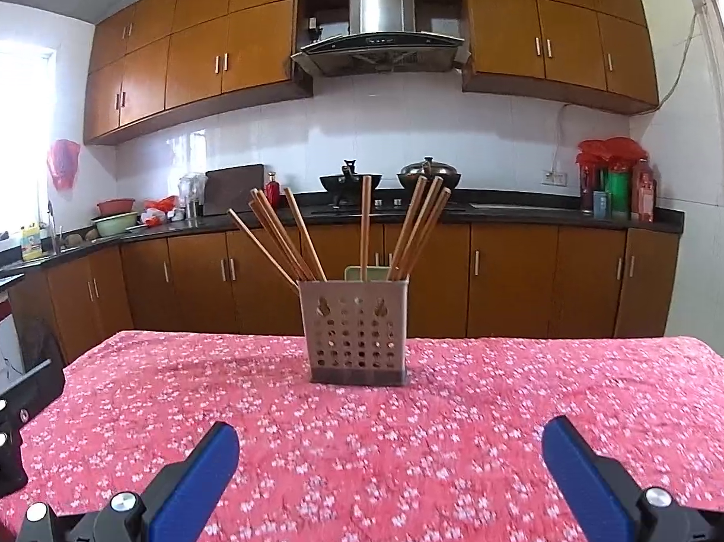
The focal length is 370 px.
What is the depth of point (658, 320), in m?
1.612
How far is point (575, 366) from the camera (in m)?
0.507
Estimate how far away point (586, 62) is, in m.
1.372
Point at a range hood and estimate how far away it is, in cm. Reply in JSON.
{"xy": [383, 40], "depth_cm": 137.1}
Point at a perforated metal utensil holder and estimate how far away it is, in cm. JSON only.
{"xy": [354, 324], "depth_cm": 44.6}
